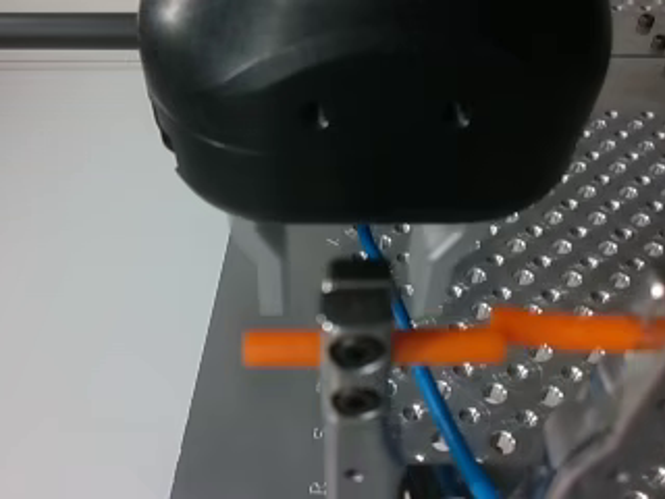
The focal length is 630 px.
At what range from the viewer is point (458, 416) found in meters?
0.23

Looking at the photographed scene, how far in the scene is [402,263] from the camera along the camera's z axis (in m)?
0.28

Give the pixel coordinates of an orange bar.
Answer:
(275, 348)

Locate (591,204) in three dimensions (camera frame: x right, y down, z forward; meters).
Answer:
(0.124, -0.021, 0.311)

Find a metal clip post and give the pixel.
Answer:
(354,414)

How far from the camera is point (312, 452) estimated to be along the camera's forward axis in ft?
0.71

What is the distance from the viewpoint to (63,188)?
38.8 centimetres

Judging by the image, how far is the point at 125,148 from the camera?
41.4 cm

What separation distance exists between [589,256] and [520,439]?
10.2 centimetres

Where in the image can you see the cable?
(435, 406)

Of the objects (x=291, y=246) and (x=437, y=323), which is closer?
(x=437, y=323)

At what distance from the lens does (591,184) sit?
32.3 centimetres

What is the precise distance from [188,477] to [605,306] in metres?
0.18

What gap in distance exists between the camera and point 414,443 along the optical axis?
22.0cm

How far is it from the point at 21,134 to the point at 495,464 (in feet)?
1.24

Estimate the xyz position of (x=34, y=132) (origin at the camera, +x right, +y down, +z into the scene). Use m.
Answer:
(-0.206, -0.081, 0.433)

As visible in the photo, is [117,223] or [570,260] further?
[117,223]

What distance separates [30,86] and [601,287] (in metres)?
0.42

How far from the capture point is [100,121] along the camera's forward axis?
438 mm

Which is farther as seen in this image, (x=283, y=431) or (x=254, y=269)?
(x=254, y=269)
